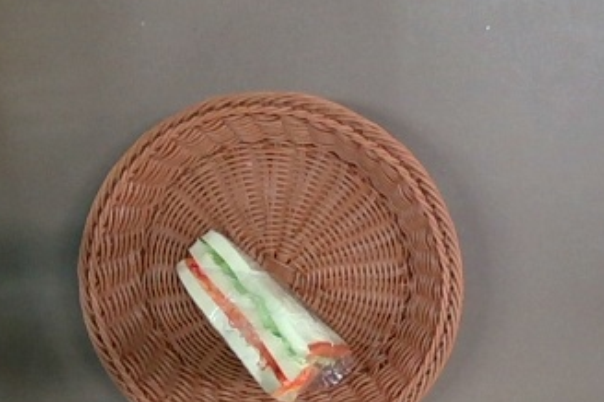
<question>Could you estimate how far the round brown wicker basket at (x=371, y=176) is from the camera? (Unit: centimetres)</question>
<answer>I'd estimate 55 centimetres.</answer>
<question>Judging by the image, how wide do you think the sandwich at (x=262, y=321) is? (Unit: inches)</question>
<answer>2 inches or so.</answer>
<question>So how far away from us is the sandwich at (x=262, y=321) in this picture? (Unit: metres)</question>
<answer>It's roughly 0.50 metres from the lens.</answer>
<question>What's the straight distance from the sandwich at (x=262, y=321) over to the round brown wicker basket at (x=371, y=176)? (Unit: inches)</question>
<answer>approx 6 inches</answer>
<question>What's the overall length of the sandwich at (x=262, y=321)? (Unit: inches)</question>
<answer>About 6 inches, I think.</answer>
